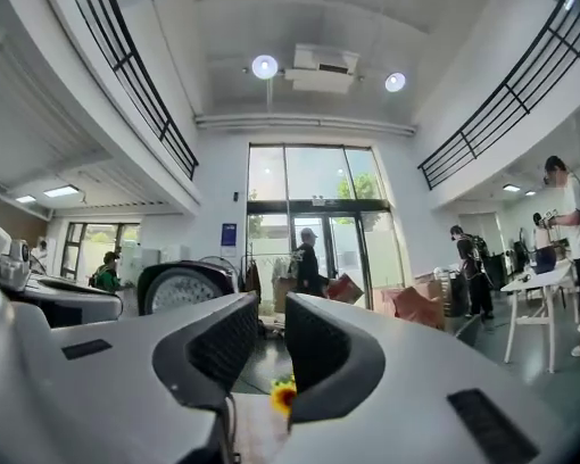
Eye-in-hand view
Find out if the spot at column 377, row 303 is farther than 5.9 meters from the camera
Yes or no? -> no
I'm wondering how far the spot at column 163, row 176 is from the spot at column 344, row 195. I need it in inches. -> around 145.2 inches
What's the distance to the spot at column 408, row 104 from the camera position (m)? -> around 3.702 meters
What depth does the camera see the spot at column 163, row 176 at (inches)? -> around 78.3 inches
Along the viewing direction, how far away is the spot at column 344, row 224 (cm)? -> around 381.8 centimeters
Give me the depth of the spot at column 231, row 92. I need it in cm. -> around 351.0 centimeters
